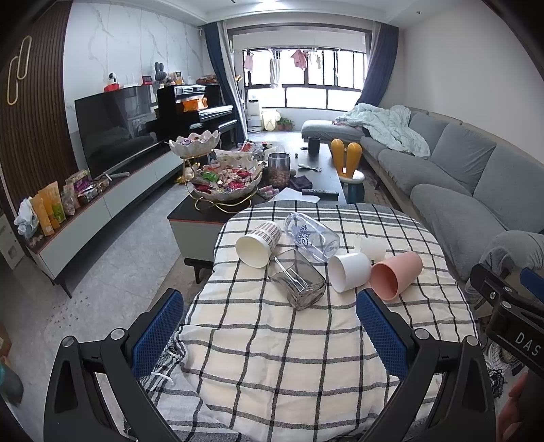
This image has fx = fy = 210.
<question>Range to point column 145, row 83? Answer in m.</question>
<answer>1.49</answer>
<question>Which is nearer in depth, point column 373, row 262 or point column 421, row 161?</question>
<answer>point column 373, row 262</answer>
<question>Work out which of point column 406, row 89 and point column 320, row 80 is closer to the camera.</question>
<answer>point column 406, row 89</answer>
<question>What's the distance from my viewpoint to point column 255, row 258? Answer in m.</question>
<answer>0.41</answer>
<question>what is distance of point column 306, row 146 to the camera
Answer in m.</question>
<answer>1.53</answer>
<question>How much is the distance from point column 373, row 262 to point column 320, row 80? Answer in m.</question>
<answer>4.65</answer>
